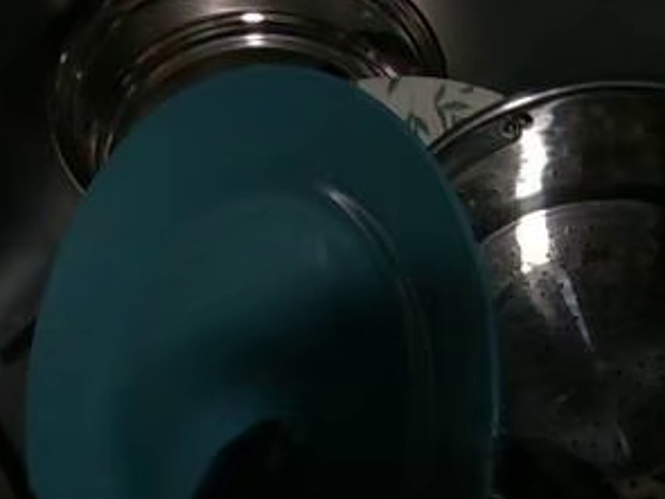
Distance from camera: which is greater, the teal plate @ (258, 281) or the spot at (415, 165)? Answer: The teal plate @ (258, 281).
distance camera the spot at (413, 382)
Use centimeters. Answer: Approximately 21.6 centimeters.
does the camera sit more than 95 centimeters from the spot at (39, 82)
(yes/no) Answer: No.
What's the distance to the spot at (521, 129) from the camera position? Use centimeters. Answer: Approximately 33.5 centimeters.
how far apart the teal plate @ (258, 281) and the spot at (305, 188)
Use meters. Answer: Approximately 0.034 meters.
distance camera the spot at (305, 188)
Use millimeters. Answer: Approximately 261 millimeters.
